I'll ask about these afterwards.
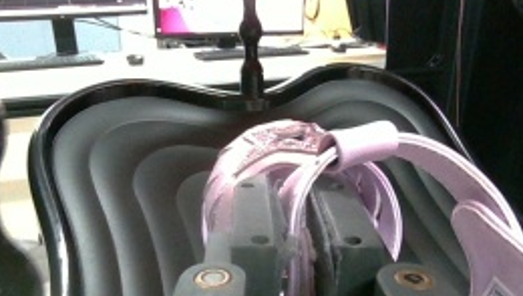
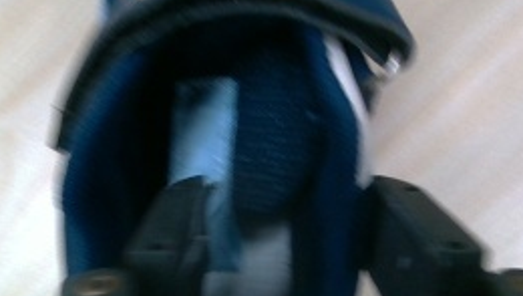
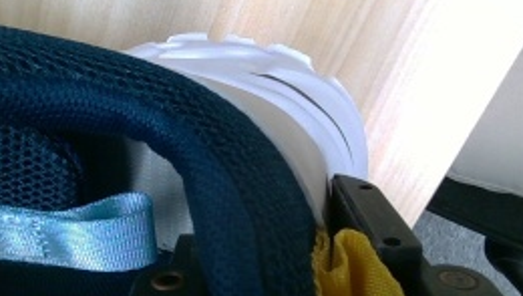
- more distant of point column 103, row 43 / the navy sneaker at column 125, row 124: point column 103, row 43
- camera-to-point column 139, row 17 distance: 20.8cm
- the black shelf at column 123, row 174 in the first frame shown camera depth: 25.0cm
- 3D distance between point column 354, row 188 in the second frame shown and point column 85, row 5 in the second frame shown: 14.0cm
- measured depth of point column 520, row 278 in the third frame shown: 53.2cm
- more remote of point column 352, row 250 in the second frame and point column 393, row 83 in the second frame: point column 393, row 83 in the second frame
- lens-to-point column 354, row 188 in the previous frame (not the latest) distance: 10.0cm
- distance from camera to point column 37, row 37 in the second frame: 17.9cm
